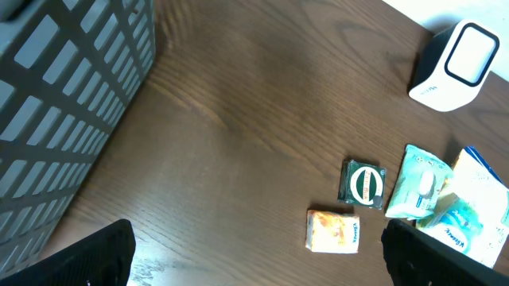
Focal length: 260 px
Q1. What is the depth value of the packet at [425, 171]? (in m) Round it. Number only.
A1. 0.40

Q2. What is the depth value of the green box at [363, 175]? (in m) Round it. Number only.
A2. 0.38

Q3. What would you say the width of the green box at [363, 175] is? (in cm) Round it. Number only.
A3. 7

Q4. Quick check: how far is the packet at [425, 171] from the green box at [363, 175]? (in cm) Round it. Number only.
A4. 10

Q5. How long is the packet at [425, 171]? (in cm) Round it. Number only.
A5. 11

